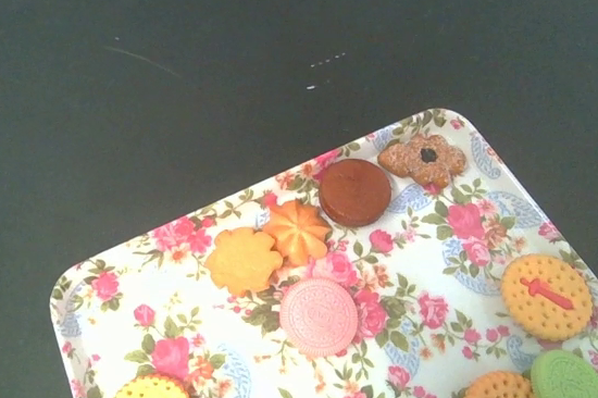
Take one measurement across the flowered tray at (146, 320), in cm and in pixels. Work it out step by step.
Real span ≈ 30.8 cm
Edge pixels: (67, 271), (589, 271)
Span in the image = 589 − 67 = 522 px
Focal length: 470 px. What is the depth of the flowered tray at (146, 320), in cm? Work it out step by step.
Depth = focal length × real span ÷ span in the image = 470 × 30.8 ÷ 522 = 27.7 cm
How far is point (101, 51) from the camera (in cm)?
38.0
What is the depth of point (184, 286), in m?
0.29
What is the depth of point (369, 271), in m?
0.29
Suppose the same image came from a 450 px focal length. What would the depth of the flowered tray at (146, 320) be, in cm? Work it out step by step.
Depth = focal length × real span ÷ span in the image = 450 × 30.8 ÷ 522 = 26.6 cm
